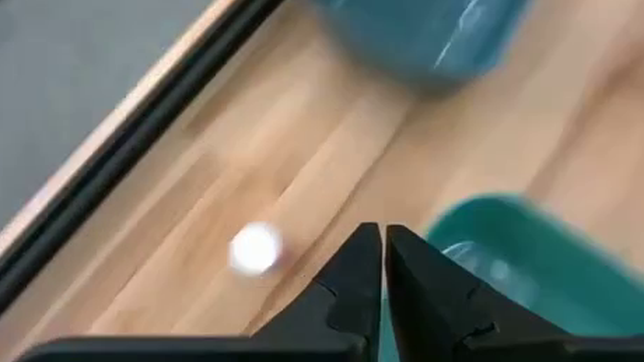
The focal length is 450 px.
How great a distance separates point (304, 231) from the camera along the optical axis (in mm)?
313

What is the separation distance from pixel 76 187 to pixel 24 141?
1014 millimetres

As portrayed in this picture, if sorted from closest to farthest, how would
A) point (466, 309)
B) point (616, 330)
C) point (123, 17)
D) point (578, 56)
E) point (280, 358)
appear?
point (280, 358)
point (466, 309)
point (616, 330)
point (578, 56)
point (123, 17)

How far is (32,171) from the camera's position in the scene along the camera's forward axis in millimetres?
1141

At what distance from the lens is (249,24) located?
33.6cm

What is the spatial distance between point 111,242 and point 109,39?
40.71 inches

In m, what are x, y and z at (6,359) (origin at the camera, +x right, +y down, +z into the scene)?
(-0.210, 0.120, 0.315)

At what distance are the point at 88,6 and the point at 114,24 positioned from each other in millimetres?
92

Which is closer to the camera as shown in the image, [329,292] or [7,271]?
[329,292]

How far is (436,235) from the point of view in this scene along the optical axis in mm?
249

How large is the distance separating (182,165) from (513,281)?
239 millimetres

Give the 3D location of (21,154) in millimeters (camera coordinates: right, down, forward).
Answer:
(-744, -67, 1150)

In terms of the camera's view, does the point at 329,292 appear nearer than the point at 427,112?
Yes

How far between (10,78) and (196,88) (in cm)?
112.7

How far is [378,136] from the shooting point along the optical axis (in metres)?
0.319

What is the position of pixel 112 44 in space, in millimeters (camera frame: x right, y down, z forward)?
(-540, -355, 1180)

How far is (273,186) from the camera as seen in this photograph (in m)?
0.319

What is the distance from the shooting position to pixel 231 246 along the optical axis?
1.034 ft

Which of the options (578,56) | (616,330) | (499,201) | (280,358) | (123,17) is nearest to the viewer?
(280,358)

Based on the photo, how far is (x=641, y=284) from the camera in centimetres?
22.9

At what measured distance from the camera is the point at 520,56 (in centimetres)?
32.0

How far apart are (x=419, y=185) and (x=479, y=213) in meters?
0.065
